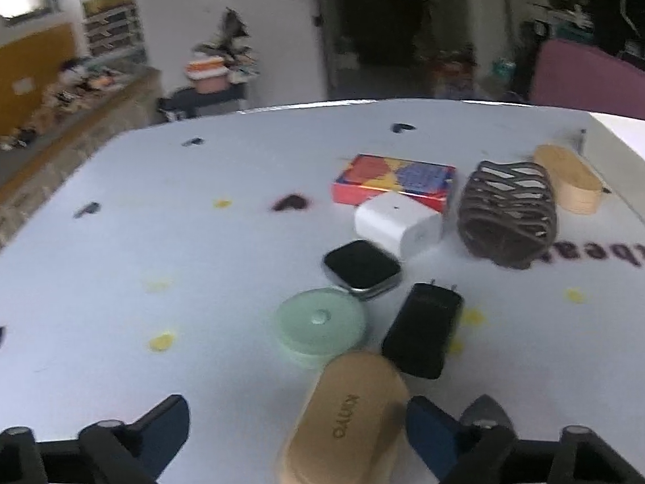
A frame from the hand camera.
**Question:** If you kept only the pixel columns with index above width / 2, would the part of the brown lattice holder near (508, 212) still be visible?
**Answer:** Yes

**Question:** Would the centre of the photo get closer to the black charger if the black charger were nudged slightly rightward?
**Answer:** No

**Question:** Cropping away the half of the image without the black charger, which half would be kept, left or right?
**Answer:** Right

